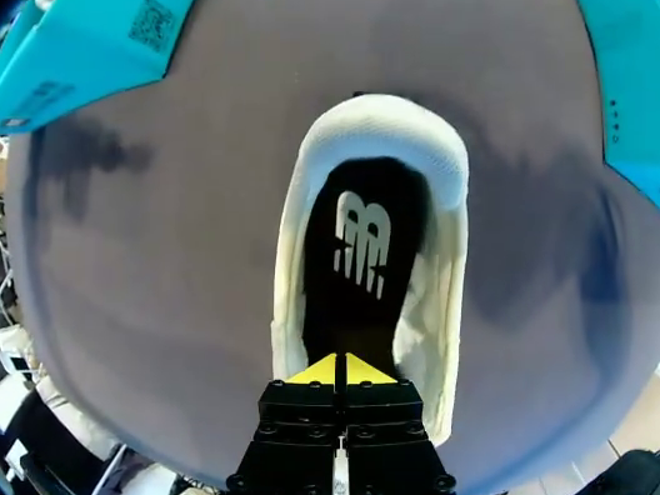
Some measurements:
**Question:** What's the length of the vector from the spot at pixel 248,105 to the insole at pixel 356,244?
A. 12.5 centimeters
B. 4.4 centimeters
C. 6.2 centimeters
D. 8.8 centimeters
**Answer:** A

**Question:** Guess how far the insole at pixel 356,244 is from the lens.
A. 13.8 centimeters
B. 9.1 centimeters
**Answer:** A

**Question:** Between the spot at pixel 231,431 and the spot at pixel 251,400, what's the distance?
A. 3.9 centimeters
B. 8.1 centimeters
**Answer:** B

